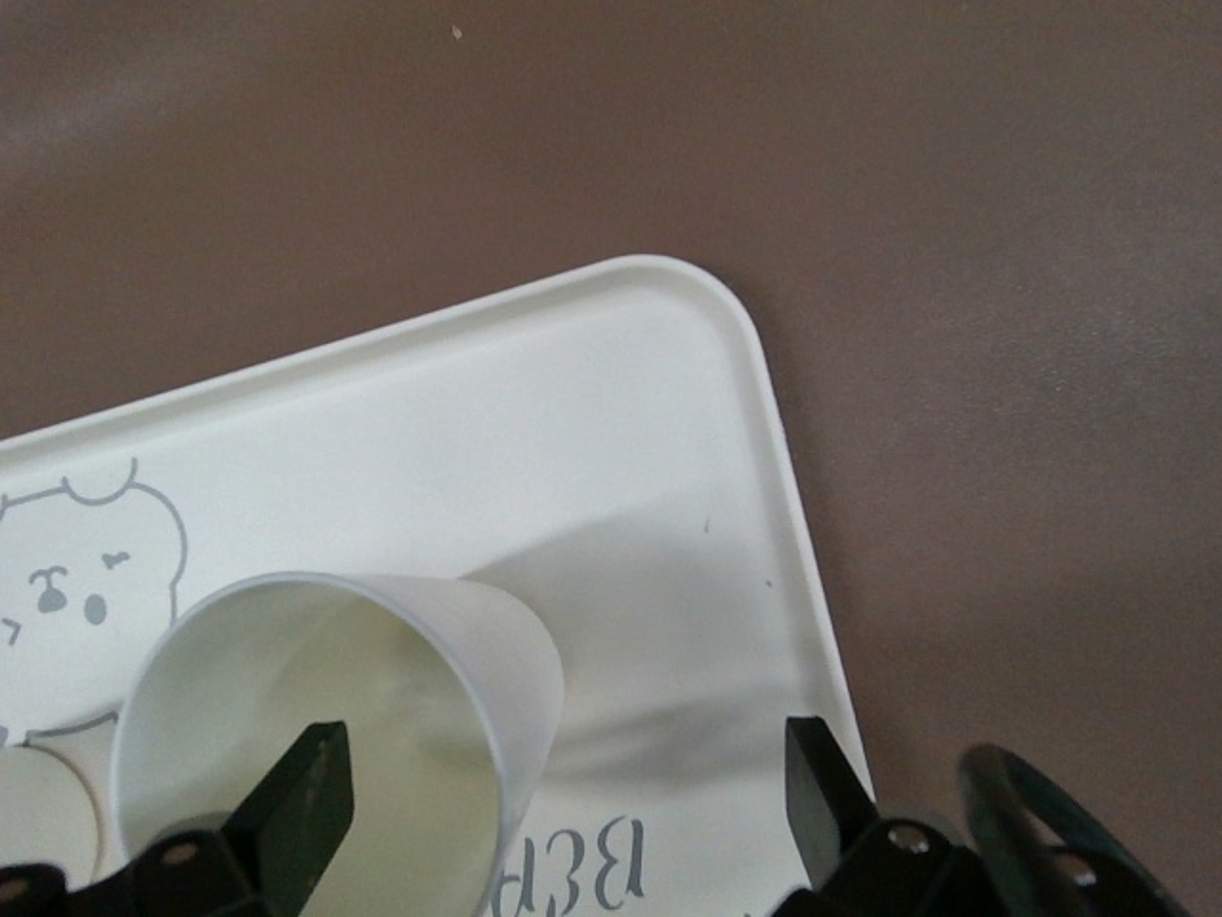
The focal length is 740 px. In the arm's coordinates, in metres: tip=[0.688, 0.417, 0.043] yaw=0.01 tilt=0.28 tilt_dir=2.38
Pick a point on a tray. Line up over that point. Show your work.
Tray: pixel (562, 440)
Where the gripper would land: (605, 687)
Error right in the picture ~ -0.011 m
Error up in the picture ~ 0.069 m
Picture right, in the arm's axes = (cos(yaw), sin(yaw)) = (cos(0.01), sin(0.01)) = (1.000, 0.010)
Picture up, in the arm's axes = (-sin(yaw), cos(yaw)) = (-0.010, 1.000)
Move = error right * picture right + error up * picture up = -0.011 * (1.000, 0.010) + 0.069 * (-0.010, 1.000) = (-0.012, 0.069) m
Target = tip + move = (0.688, 0.417) + (-0.012, 0.069) = (0.676, 0.486) m
Length of the move = sqrt((-0.012)**2 + 0.069**2) = 0.070 m
Lined up already (within 0.02 m)? 0.070 >= 0.02, so no
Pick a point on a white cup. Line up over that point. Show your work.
White cup: pixel (358, 644)
Where the gripper would land: (605, 687)
Error right in the picture ~ -0.066 m
Error up in the picture ~ 0.014 m
Picture right, in the arm's axes = (cos(yaw), sin(yaw)) = (cos(0.01), sin(0.01)) = (1.000, 0.010)
Picture up, in the arm's axes = (-sin(yaw), cos(yaw)) = (-0.010, 1.000)
Move = error right * picture right + error up * picture up = -0.066 * (1.000, 0.010) + 0.014 * (-0.010, 1.000) = (-0.066, 0.013) m
Target = tip + move = (0.688, 0.417) + (-0.066, 0.013) = (0.622, 0.430) m
Length of the move = sqrt((-0.066)**2 + 0.013**2) = 0.067 m
Lined up already (within 0.02 m)? 0.067 >= 0.02, so no
